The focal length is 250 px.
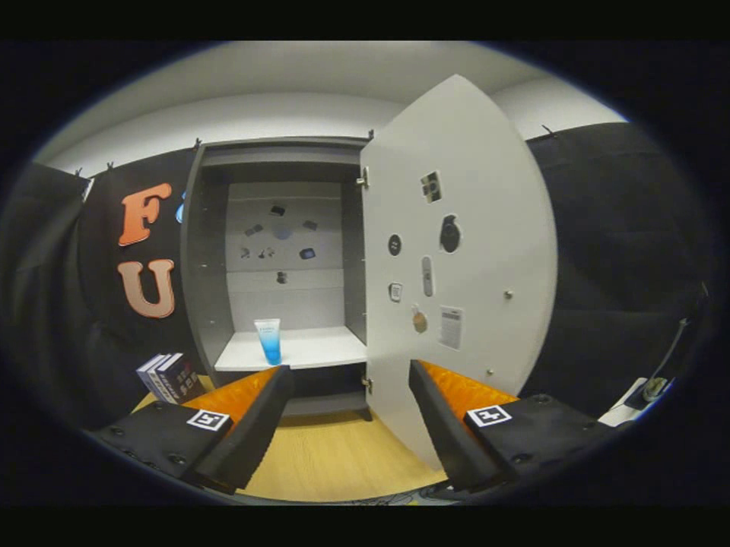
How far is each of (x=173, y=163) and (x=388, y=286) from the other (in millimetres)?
1137

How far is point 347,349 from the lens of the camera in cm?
59.4

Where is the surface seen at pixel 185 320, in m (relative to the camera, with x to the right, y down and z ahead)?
(-0.676, 0.197, 0.752)

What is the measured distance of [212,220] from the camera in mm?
523

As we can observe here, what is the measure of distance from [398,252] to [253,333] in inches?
21.76

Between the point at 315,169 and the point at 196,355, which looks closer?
the point at 315,169

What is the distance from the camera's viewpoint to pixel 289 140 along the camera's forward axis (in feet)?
1.500

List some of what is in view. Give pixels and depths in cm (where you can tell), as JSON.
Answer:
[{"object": "white box", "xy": [626, 410]}, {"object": "grey cabinet", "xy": [203, 251], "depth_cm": 46.1}, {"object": "wooden tabletop", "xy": [329, 455], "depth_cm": 45.4}]

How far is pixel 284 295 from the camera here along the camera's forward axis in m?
0.734

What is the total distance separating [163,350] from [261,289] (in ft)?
1.896

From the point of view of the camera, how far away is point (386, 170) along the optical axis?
416mm

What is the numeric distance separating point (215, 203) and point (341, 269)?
0.443m

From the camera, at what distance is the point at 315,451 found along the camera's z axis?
0.461m

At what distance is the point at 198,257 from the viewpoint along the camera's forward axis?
0.427 m

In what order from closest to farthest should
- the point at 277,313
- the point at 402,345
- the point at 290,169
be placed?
the point at 402,345 < the point at 290,169 < the point at 277,313

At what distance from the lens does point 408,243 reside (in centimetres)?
37.0

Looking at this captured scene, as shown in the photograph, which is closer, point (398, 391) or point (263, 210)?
point (398, 391)

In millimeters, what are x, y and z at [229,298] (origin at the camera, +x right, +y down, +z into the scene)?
(-411, 83, 674)
